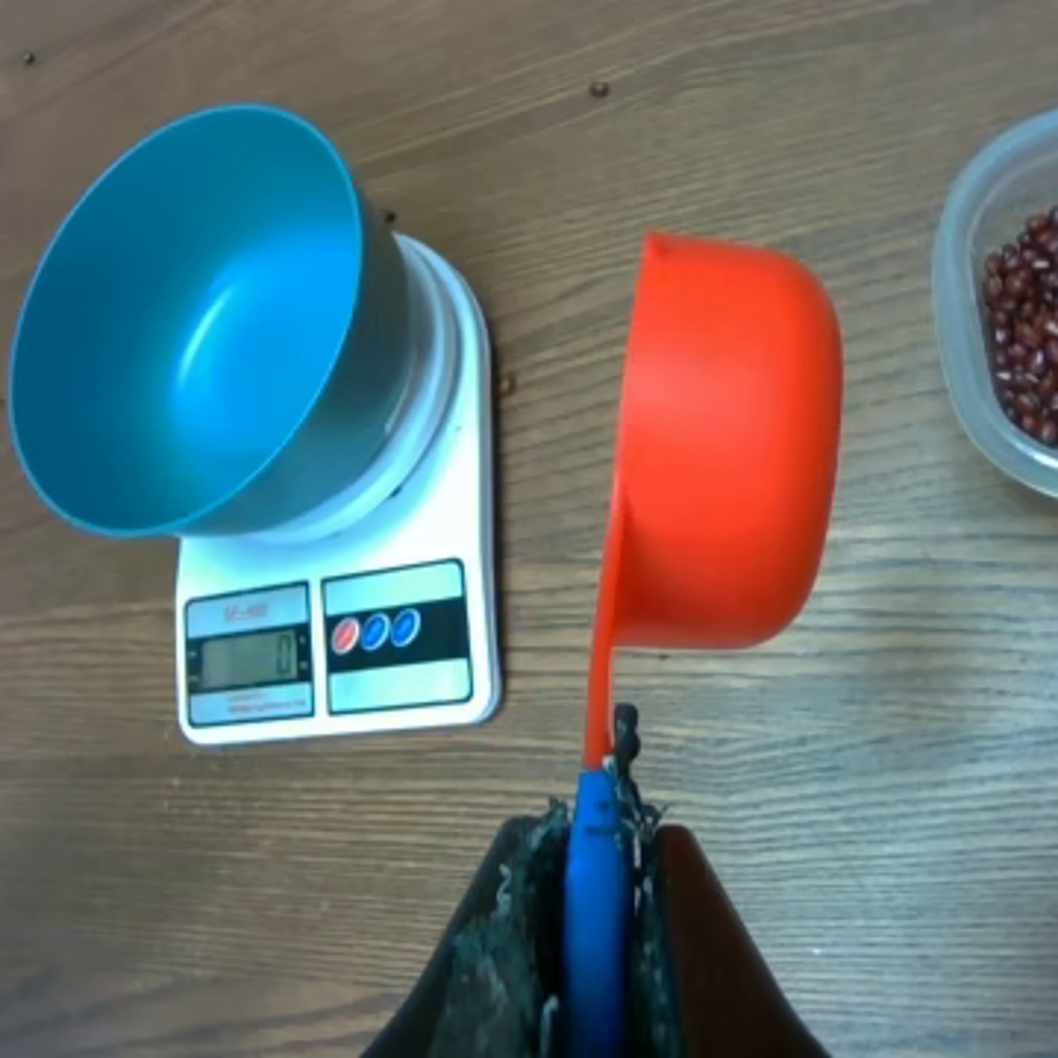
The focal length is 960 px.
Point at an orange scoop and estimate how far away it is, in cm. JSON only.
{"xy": [736, 348], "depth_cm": 11.6}
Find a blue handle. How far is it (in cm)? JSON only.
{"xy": [598, 894], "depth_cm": 7.6}
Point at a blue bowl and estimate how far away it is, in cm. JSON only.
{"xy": [207, 368], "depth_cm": 41.7}
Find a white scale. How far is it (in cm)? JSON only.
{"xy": [336, 612], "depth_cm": 38.5}
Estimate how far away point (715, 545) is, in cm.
11.6
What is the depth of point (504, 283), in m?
0.42
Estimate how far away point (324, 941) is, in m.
0.37
